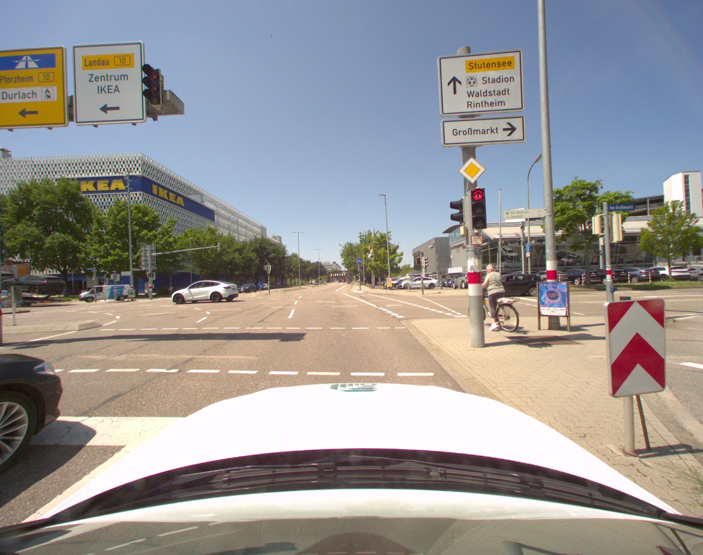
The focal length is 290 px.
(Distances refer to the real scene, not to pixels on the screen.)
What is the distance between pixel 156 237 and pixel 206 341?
4504cm

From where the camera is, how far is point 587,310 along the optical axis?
425 inches

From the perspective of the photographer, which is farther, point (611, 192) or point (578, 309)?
point (611, 192)

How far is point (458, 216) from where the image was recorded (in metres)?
6.26

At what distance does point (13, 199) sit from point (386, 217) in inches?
2232

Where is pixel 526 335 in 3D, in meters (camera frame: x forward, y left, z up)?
(6.83, -4.17, -1.38)

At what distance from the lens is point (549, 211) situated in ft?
69.7

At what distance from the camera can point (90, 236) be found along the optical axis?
160 ft

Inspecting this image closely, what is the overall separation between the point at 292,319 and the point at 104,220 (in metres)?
49.4

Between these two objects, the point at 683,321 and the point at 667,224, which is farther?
the point at 667,224

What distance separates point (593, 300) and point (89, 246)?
60.8 m

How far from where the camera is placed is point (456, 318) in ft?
32.3

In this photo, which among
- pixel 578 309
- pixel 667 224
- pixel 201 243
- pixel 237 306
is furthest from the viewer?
pixel 201 243

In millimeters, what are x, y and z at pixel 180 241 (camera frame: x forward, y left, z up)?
(54425, 32584, 6720)

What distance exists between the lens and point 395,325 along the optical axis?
866 cm

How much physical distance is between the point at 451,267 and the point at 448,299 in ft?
172

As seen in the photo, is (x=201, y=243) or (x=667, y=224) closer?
(x=667, y=224)

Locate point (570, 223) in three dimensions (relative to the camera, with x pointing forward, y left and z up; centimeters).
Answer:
(1916, -1470, 355)

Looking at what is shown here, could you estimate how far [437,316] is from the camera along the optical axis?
10.3 metres

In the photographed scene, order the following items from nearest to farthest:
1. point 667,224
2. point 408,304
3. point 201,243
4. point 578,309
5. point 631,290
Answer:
point 578,309, point 408,304, point 631,290, point 667,224, point 201,243

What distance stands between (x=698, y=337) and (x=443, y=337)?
530 centimetres

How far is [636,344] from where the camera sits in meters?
5.85

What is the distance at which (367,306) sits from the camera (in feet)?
47.2
